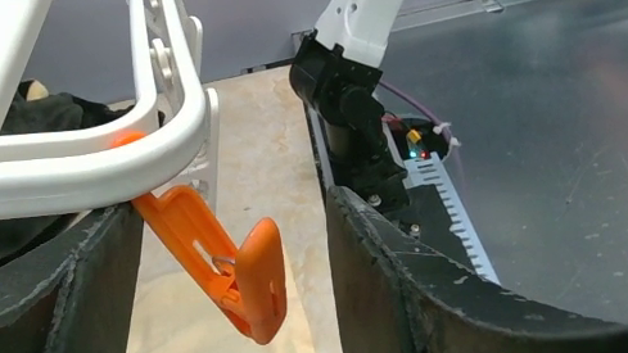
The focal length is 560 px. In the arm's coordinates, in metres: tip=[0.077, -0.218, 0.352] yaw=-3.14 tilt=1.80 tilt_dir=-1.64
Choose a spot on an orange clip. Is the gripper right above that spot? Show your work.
Orange clip: at (225, 263)
Going straight down, the gripper lands at: (232, 200)
Gap right in the image ≈ -0.006 m
Gap up in the image ≈ -0.009 m
Image right, in the arm's axes = (cos(yaw), sin(yaw)) = (cos(-3.14), sin(-3.14)) = (-1.000, -0.002)
Image up, in the arm's axes = (-sin(yaw), cos(yaw)) = (0.002, -1.000)
Move = gap right × image right + gap up × image up = -0.006 × (-1.000, -0.002) + (-0.009) × (0.002, -1.000) = (0.006, 0.009) m
New position = tip + move = (0.077, -0.218) + (0.006, 0.009) = (0.083, -0.209) m
Length of the move = √(0.006² + 0.009²) = 0.011 m
Lined up (within 0.02 m)? 0.011 < 0.02, so yes
